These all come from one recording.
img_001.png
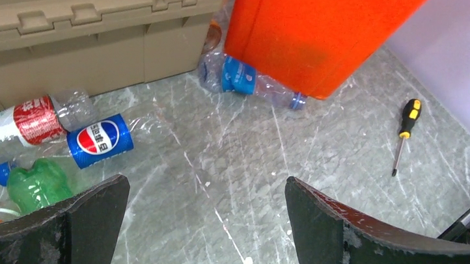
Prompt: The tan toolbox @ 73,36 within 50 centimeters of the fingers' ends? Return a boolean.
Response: true

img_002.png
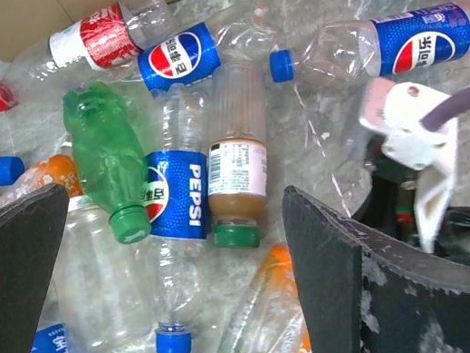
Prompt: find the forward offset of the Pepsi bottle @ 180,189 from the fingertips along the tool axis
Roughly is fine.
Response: 10 centimeters

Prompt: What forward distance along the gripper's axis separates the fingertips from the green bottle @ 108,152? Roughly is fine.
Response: 13 centimeters

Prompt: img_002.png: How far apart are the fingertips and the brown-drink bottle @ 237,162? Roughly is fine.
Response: 20 centimeters

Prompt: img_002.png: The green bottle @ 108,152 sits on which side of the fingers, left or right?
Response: left

